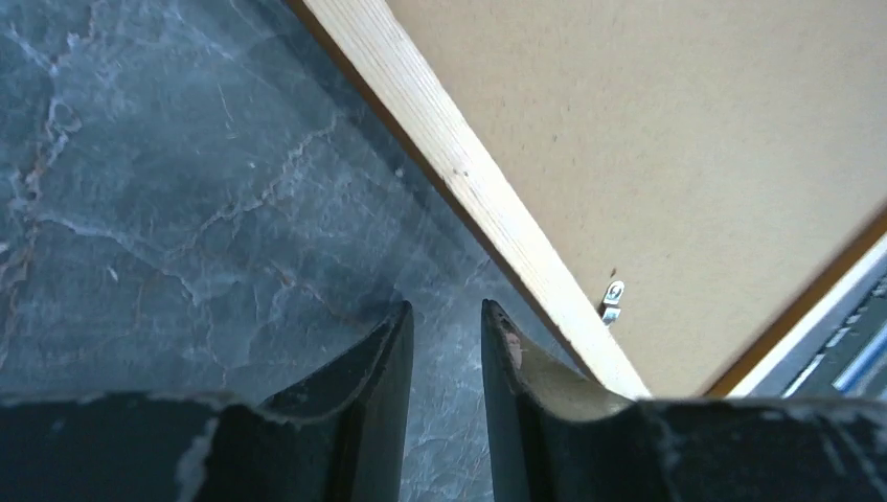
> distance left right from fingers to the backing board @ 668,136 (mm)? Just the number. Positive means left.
-80
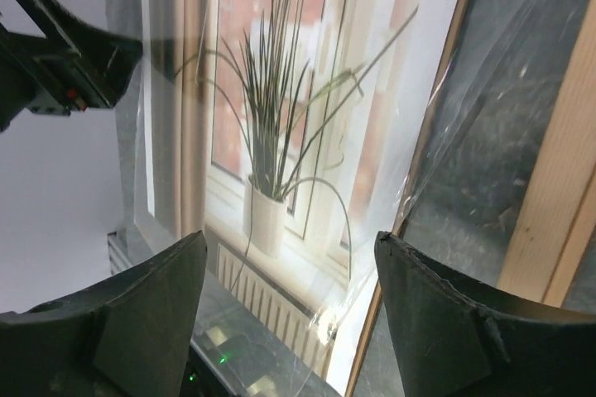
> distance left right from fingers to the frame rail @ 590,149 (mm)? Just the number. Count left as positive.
-100
